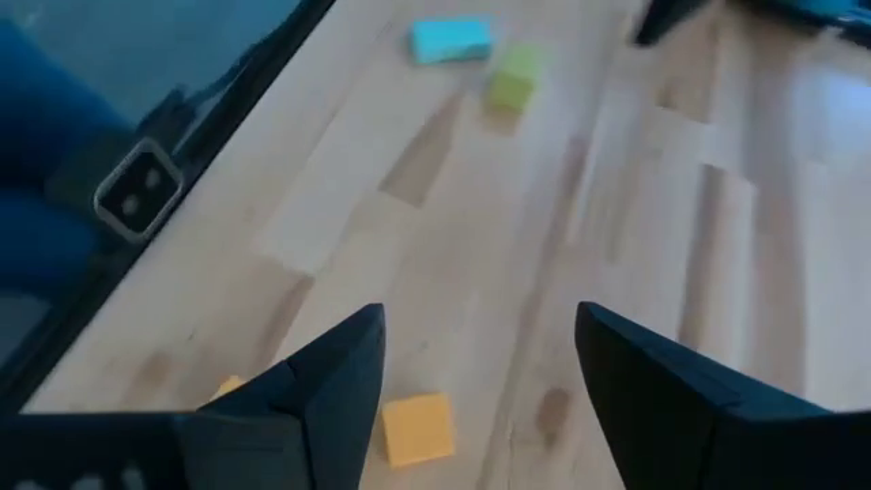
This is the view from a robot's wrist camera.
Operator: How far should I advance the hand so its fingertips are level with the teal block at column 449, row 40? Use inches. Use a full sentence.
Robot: The gripper's remaining advance to be level with the teal block at column 449, row 40 is 10.5 in.
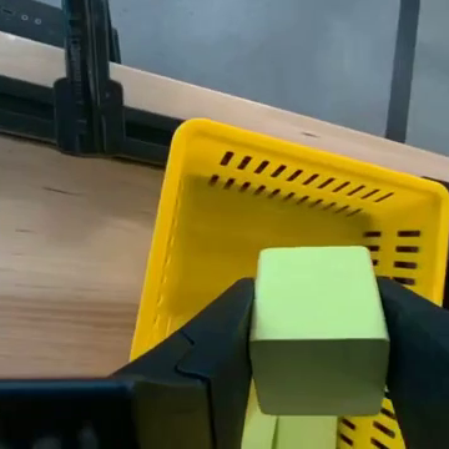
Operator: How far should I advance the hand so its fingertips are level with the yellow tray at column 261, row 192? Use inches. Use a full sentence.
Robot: The gripper's remaining advance to be level with the yellow tray is 3.5 in.
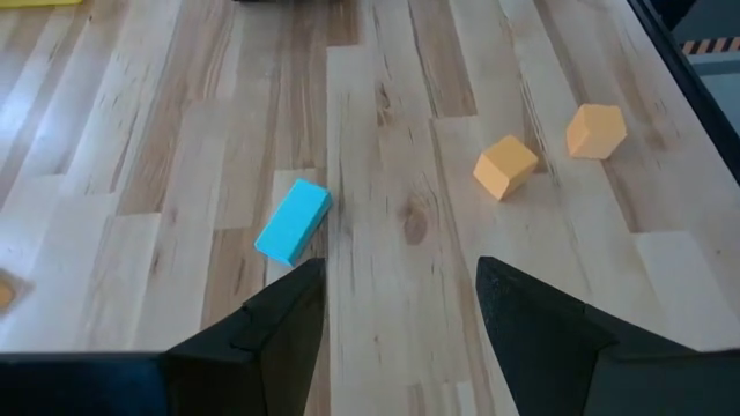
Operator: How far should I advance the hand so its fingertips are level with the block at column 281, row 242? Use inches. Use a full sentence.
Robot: The gripper's remaining advance to be level with the block at column 281, row 242 is 5.6 in.
